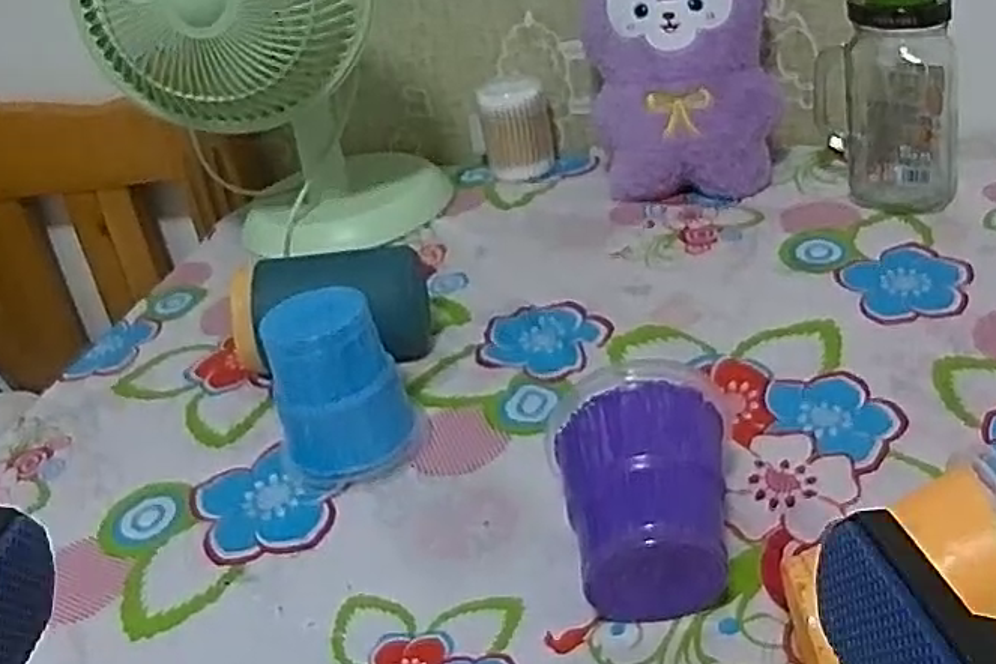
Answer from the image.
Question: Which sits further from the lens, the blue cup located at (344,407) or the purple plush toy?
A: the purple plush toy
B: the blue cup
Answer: A

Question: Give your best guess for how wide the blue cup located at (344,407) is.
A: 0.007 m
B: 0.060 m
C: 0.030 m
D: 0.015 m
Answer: B

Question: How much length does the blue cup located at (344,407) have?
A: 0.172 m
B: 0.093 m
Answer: B

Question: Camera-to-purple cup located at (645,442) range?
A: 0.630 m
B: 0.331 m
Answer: B

